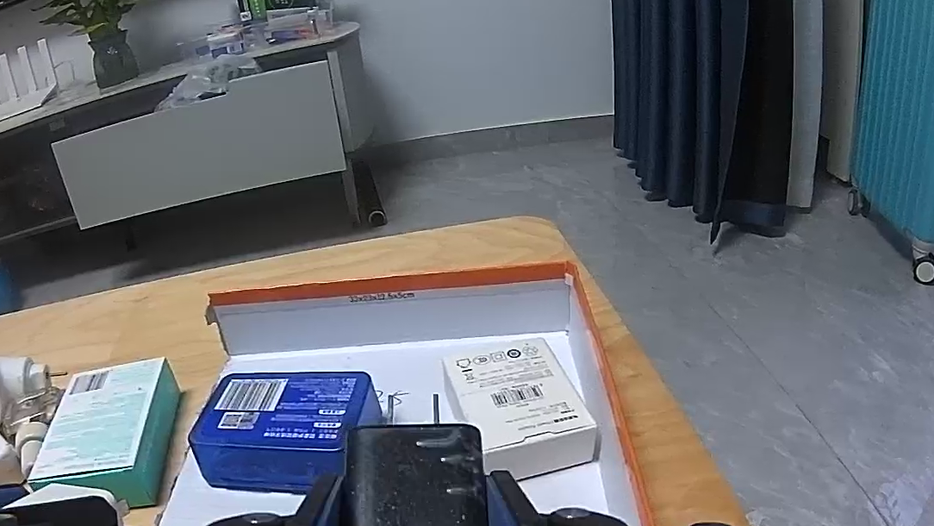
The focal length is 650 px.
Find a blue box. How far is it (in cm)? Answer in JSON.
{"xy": [269, 432], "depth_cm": 29.6}
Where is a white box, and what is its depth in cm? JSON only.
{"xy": [513, 393], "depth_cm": 30.6}
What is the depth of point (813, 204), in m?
1.30
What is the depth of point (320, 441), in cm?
28.8
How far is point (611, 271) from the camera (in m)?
1.17
